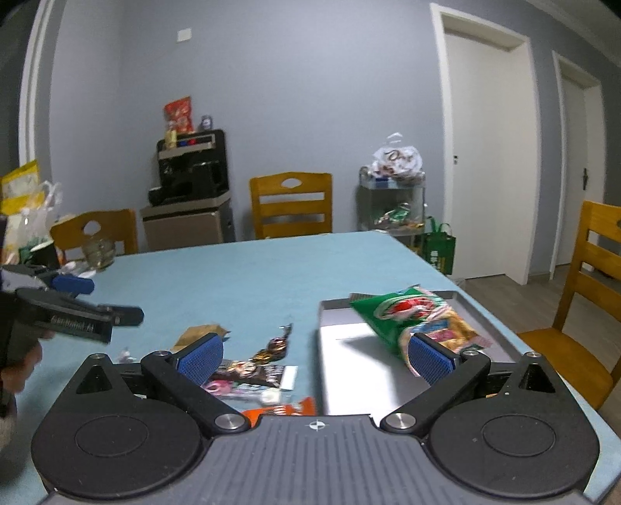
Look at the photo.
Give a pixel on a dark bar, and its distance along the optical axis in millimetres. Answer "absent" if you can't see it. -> x=252, y=371, 285 millimetres
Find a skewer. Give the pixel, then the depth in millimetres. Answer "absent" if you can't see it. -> absent
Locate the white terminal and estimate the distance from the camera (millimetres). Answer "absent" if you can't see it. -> absent
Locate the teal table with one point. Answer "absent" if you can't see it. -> x=248, y=272
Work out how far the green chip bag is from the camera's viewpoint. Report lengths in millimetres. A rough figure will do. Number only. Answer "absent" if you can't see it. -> 281
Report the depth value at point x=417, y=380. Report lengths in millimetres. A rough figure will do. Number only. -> 268
